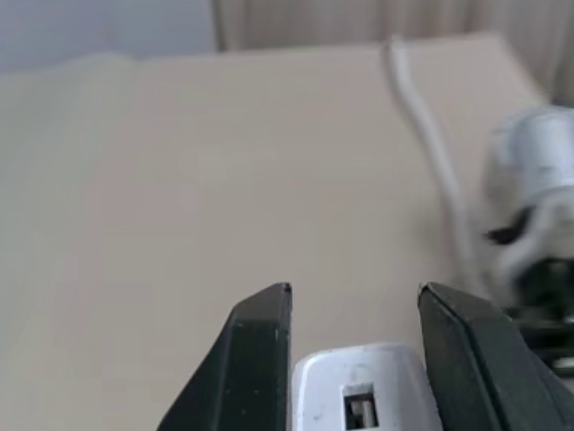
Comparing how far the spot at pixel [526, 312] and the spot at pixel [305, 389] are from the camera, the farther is the spot at pixel [526, 312].
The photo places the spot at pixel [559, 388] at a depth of 66 mm.
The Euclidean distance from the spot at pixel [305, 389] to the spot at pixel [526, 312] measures 202 mm.
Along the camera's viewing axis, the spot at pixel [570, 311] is 240 mm out.
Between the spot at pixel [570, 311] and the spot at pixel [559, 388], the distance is 195 mm.
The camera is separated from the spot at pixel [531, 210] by 279 mm.
